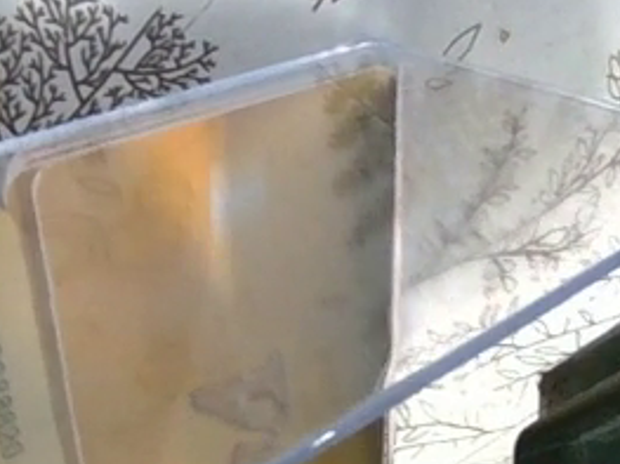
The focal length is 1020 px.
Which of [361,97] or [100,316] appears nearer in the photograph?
[100,316]

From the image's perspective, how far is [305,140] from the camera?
147 millimetres

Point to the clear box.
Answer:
(574, 187)

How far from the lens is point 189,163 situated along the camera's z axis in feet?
0.450

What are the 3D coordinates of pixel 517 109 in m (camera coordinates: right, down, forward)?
(0.034, -0.020, 0.166)

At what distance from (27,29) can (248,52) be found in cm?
2.9

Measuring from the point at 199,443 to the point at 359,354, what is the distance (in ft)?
0.110

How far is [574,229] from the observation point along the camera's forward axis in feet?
0.603

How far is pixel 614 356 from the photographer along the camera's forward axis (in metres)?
0.138

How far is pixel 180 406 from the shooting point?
0.459ft

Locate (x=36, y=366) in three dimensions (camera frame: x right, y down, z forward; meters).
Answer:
(-0.033, 0.017, 0.125)

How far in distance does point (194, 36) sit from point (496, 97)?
0.052m

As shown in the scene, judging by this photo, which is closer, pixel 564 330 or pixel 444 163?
pixel 444 163

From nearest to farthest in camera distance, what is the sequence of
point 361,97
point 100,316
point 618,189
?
point 100,316 < point 361,97 < point 618,189

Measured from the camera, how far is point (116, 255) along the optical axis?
13.1 cm

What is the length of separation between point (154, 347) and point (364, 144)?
0.144ft

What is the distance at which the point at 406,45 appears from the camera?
152 millimetres

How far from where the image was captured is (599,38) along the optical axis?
0.554 feet
